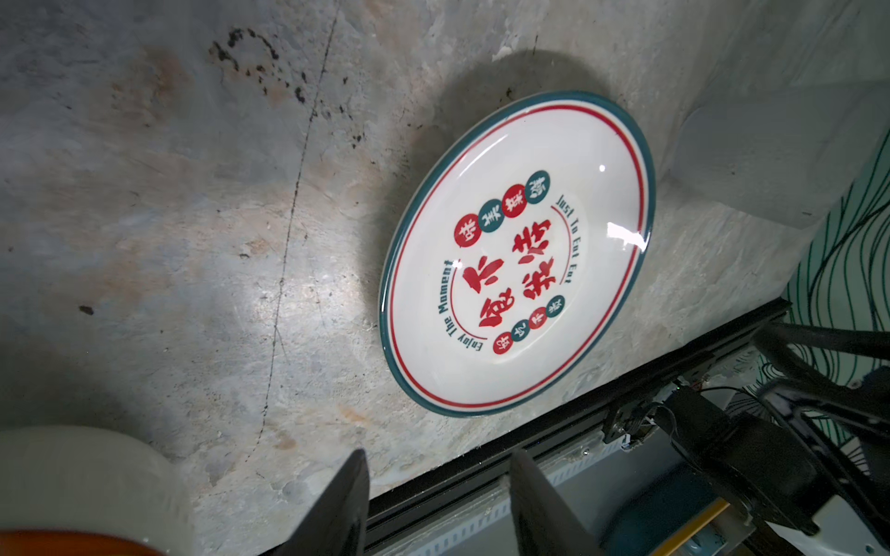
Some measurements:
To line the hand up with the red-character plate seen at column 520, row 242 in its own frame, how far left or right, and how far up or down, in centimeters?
right: 5.5 centimeters and up: 2.2 centimeters
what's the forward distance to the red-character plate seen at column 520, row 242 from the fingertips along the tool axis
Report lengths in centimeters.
about 12.8 centimeters
